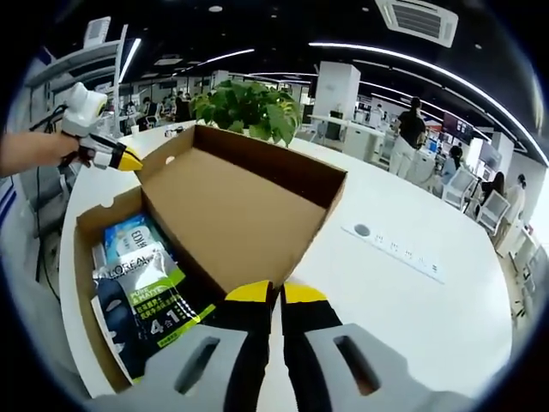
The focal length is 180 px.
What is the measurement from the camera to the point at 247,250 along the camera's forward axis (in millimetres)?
172

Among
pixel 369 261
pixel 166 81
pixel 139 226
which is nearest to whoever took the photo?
pixel 139 226

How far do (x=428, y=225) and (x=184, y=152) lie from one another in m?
0.678

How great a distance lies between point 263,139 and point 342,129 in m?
4.820

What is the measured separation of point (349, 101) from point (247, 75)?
3991 mm

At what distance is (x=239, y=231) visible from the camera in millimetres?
186

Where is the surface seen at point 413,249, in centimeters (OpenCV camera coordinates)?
(32.5, 10.9, 32.4)

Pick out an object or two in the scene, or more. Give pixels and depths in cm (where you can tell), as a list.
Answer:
- socket strip [394, 245]: 33.5 cm
- brown cardboard shoe box [86, 248]
- potted green plant [249, 108]: 47.1 cm

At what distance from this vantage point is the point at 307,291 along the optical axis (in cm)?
9.6

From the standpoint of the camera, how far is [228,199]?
215 millimetres

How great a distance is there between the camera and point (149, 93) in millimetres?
4289

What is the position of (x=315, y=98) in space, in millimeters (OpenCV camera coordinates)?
(1238, -3262, 4868)

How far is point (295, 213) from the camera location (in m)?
0.195

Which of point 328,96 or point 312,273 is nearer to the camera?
point 312,273

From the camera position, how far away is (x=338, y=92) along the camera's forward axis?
172.84 inches

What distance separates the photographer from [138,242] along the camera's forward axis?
219mm

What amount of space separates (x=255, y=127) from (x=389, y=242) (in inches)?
18.07

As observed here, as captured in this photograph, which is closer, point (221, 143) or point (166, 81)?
point (221, 143)
